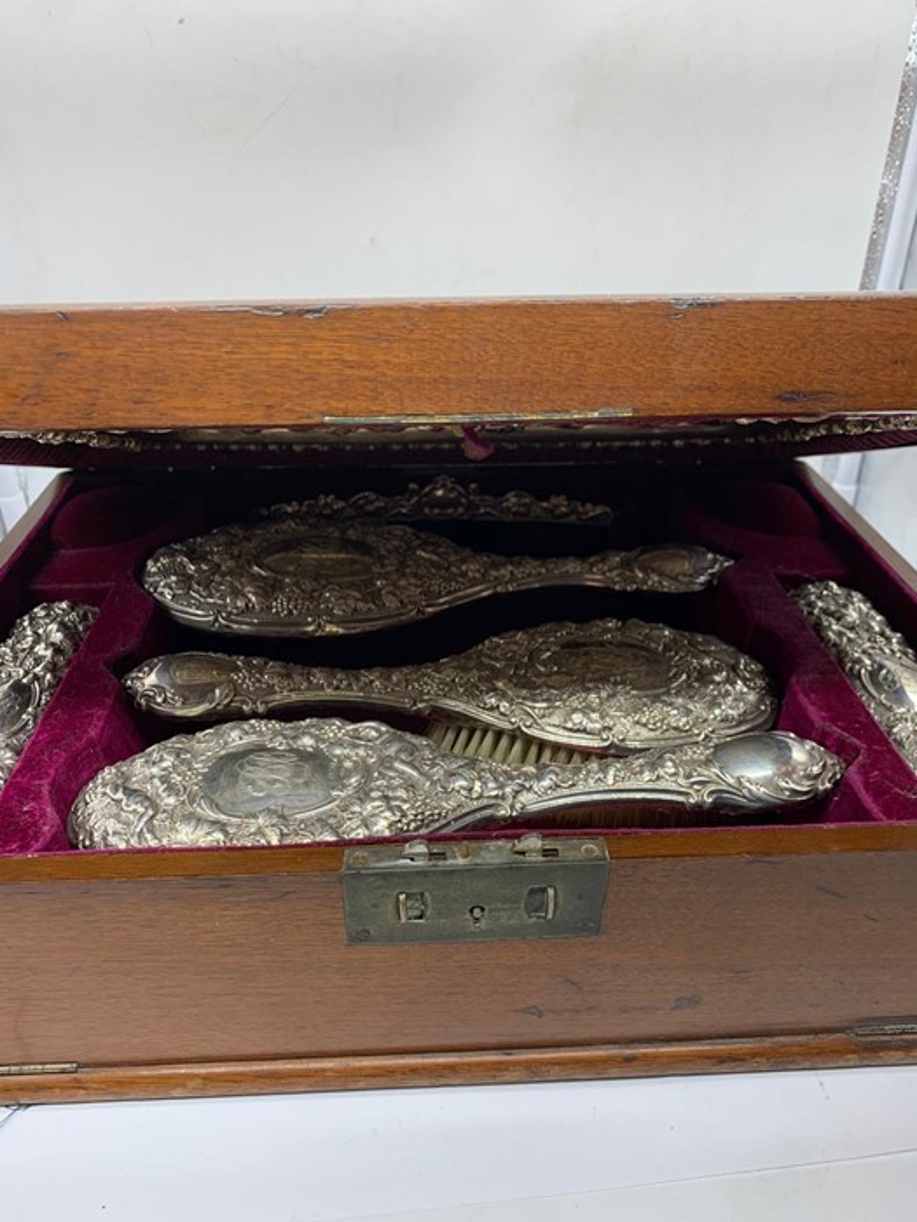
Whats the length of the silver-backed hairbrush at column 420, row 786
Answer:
I'd guess 25.3 cm.
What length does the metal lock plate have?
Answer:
Roughly 7.6 cm at its longest.
